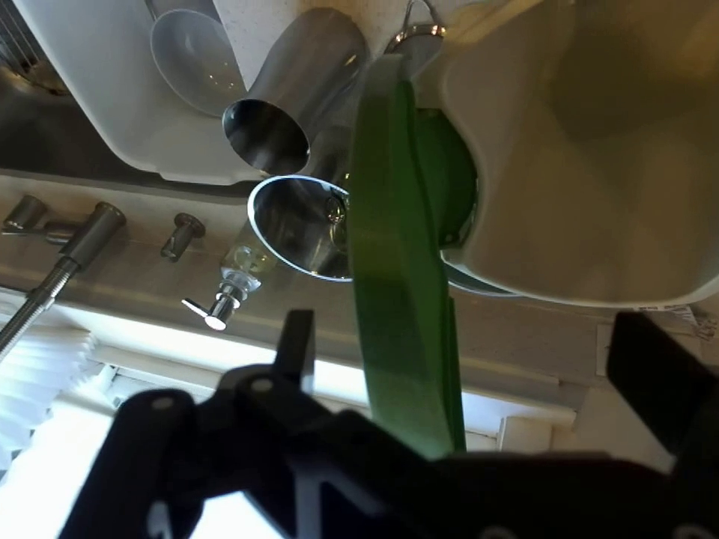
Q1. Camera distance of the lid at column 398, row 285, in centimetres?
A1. 16.5

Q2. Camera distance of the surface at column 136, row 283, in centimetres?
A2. 92.2

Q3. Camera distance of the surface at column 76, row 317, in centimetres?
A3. 90.9

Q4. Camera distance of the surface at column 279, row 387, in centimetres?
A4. 11.4

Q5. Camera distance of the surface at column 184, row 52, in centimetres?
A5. 85.9

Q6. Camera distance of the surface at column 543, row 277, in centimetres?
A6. 47.4

